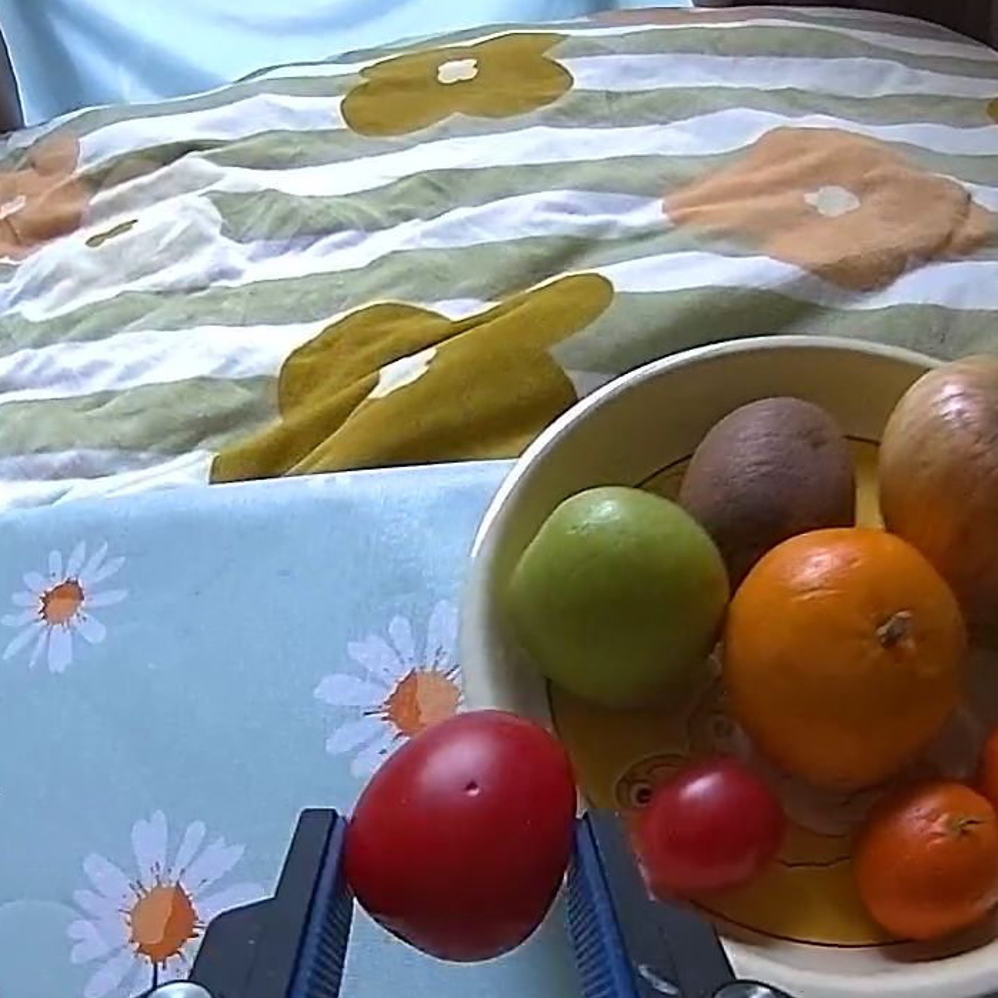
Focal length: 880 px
the depth move for the red fruit seen at (x=461, y=831) to reach the light blue daisy cloth seen at (x=303, y=638), relative to the camera, is farther
Compared with the bowl seen at (x=794, y=928), the light blue daisy cloth seen at (x=303, y=638) sits to the left in the photo.
If the robot picked up the bowl seen at (x=794, y=928), it would carry it to the red fruit seen at (x=461, y=831) by moving it to the left in the frame.
the bowl seen at (x=794, y=928) is the destination; in depth from the camera, the red fruit seen at (x=461, y=831) goes farther
Considering only the image's vertical axis, the way the light blue daisy cloth seen at (x=303, y=638) lies from the red fruit seen at (x=461, y=831) is up.
